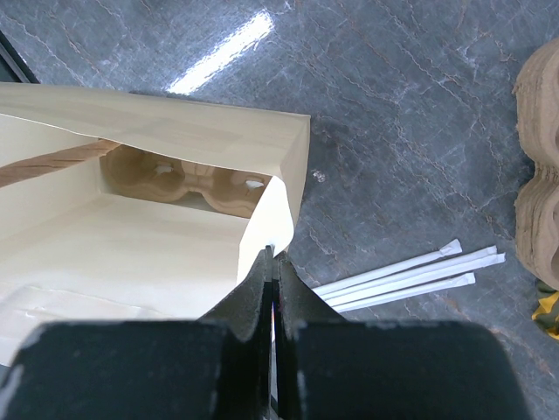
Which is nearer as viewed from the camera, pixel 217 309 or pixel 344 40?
pixel 217 309

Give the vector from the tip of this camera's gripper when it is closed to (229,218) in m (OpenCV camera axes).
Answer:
(-0.052, -0.012, 0.231)

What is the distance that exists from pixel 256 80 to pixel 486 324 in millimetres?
388

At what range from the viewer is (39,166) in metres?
0.262

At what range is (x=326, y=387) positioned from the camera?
1.21 inches

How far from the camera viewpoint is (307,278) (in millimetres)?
421

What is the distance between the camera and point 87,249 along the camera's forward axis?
282 mm

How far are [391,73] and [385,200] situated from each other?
0.434ft

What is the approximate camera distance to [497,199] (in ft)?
1.180

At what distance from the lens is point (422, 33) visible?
12.80 inches

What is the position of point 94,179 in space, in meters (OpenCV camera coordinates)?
(-0.191, -0.032, 0.355)

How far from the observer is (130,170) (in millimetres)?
378

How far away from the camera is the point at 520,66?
321 millimetres

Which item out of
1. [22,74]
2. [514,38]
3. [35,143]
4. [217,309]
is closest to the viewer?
[217,309]

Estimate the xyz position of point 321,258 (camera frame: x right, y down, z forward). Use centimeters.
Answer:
(5.3, 5.7, 41.0)

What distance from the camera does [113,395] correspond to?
0.099 ft

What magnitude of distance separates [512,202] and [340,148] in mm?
191

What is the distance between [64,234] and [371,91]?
0.317 meters

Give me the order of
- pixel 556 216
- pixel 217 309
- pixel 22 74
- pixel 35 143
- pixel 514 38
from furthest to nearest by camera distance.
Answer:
pixel 22 74 > pixel 514 38 > pixel 556 216 > pixel 35 143 > pixel 217 309

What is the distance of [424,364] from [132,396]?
2.7 centimetres

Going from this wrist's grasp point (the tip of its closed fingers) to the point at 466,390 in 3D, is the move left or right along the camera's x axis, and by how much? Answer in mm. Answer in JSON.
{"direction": "right", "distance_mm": 19}

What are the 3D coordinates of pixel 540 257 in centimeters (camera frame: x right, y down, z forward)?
(22.7, 4.1, 29.2)

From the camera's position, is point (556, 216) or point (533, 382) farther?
point (533, 382)

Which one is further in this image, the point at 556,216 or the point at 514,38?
the point at 514,38

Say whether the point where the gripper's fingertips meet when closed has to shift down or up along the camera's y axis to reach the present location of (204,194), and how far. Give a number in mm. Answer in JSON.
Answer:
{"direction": "up", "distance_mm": 38}

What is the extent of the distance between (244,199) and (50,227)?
180 mm

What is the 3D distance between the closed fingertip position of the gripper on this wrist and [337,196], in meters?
0.248
